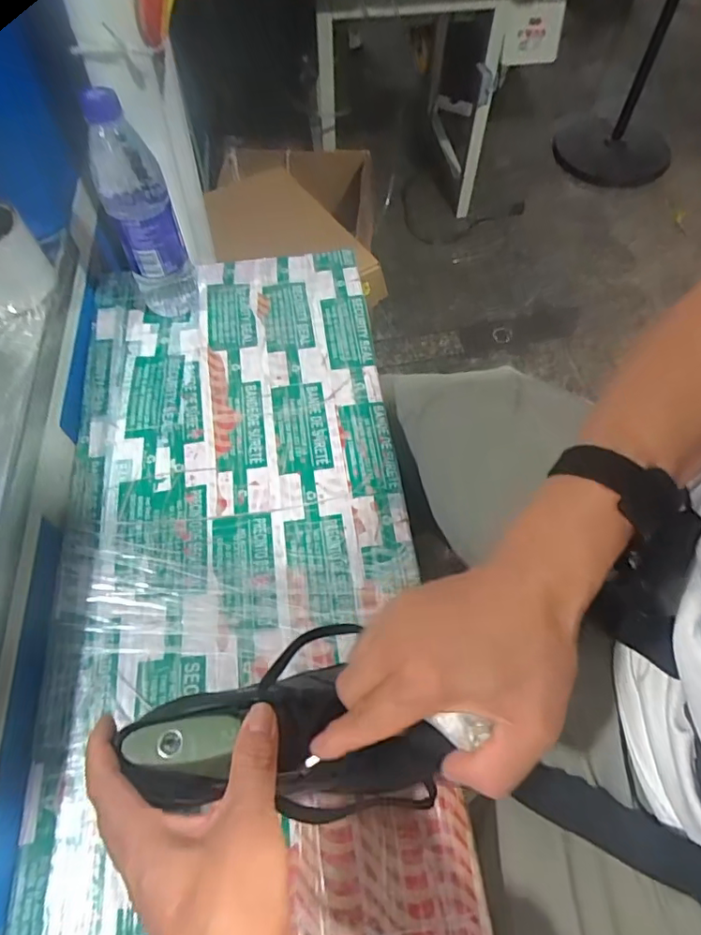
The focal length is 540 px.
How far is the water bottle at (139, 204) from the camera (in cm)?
55.6
